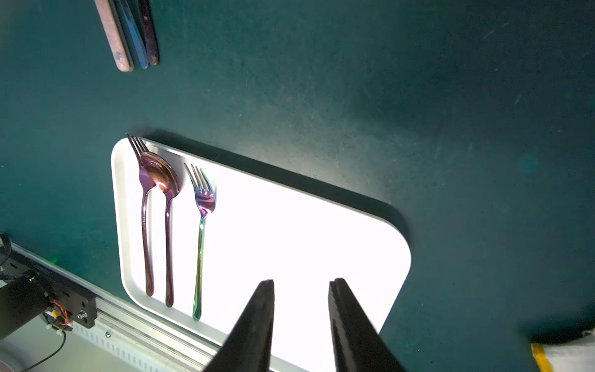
From this vantage point, how far off is pixel <301, 255>, in cm? A rough figure will do. Answer: 21 cm
Depth reading at pixel <488, 227>, in cm? A rough figure will do. Answer: 16 cm
Measure the straight-line distance from pixel <299, 88> to pixel <301, 255>. (in cm) A rough figure will do. Answer: 15 cm
